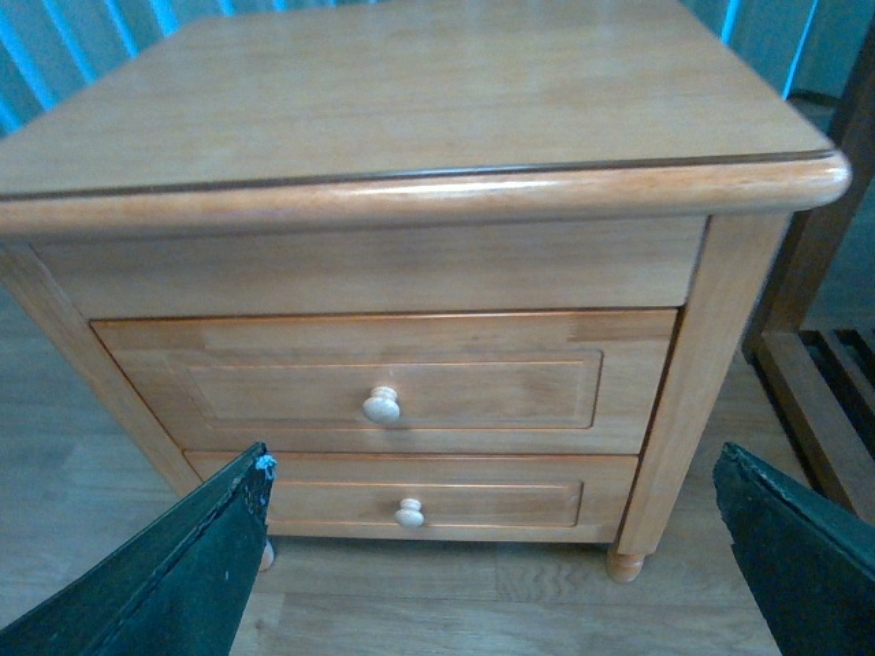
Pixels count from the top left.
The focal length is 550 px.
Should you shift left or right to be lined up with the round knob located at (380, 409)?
left

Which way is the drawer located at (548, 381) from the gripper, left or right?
right

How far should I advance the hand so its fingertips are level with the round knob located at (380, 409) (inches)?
8.3 inches

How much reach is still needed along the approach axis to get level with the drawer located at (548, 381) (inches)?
8.6 inches

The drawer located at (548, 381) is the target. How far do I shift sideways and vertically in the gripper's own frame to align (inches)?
right 2.5 inches, then down 5.3 inches

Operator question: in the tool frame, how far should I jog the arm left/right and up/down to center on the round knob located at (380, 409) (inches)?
left 1.8 inches, then down 6.0 inches

